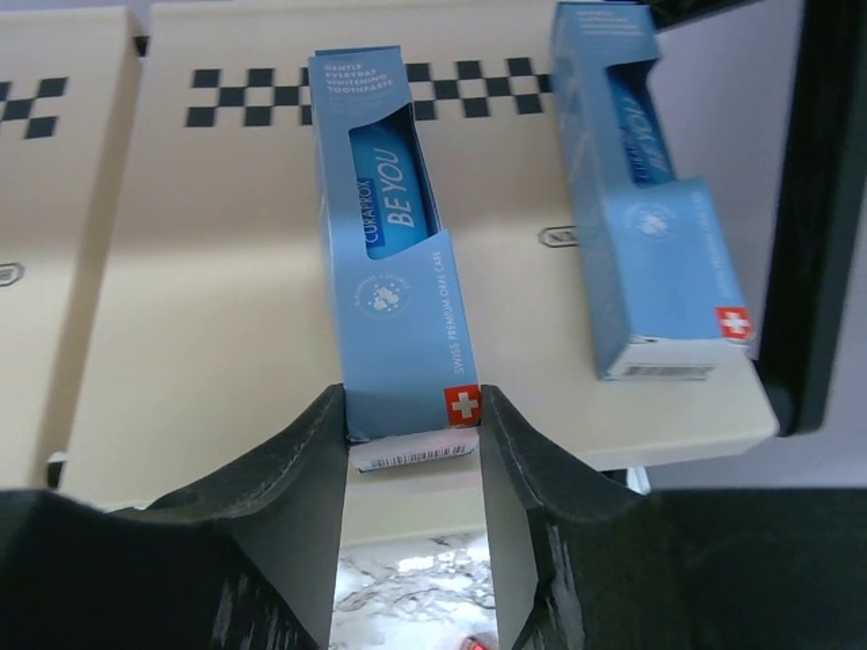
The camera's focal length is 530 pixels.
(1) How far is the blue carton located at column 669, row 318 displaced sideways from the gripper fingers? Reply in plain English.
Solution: Roughly 2.9 inches right for the blue carton located at column 669, row 318.
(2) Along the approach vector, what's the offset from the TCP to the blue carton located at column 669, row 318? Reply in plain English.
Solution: 0.8 inches forward.
